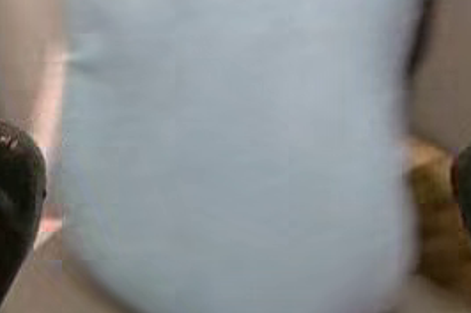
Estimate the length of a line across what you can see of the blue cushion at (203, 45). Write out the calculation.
Actual span: about 23.7 cm
Opposite edges: (66, 45), (413, 45)
Span in the image = 413 - 66 = 347 px
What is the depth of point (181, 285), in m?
0.493
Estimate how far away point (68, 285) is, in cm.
60.1
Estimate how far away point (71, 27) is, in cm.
51.0
